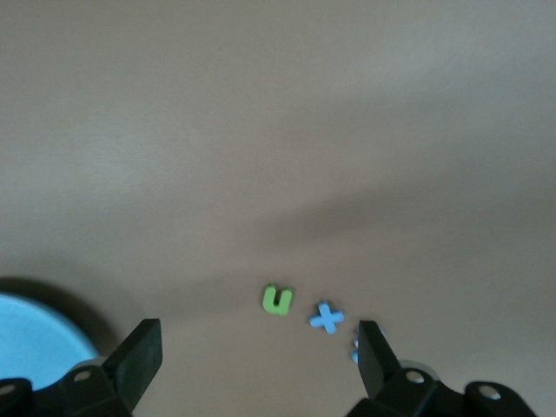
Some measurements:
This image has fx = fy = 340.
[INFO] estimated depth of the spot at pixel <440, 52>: 26.3 centimeters
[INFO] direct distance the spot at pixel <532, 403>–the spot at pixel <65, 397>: 42.2 centimeters
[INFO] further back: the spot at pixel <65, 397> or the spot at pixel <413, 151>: The spot at pixel <413, 151>
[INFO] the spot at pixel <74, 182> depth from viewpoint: 27.4 centimeters
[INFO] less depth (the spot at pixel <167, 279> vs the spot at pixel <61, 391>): The spot at pixel <61, 391>
